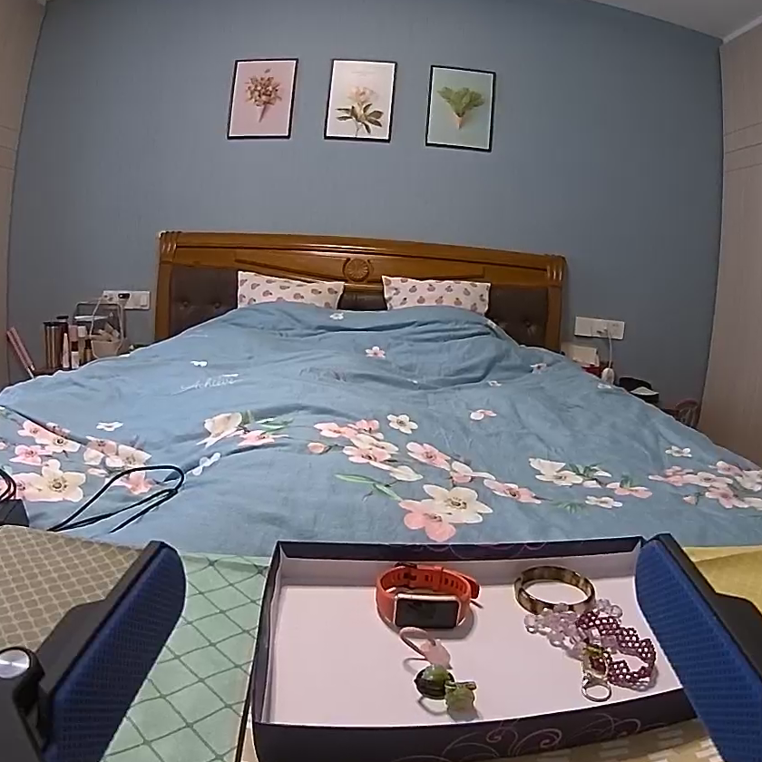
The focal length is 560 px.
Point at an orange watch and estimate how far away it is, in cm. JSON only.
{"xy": [415, 595], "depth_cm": 33.8}
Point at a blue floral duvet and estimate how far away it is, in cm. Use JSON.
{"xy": [305, 424], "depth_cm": 90.2}
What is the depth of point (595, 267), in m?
2.447
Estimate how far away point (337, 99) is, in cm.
224.2
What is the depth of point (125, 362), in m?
1.407
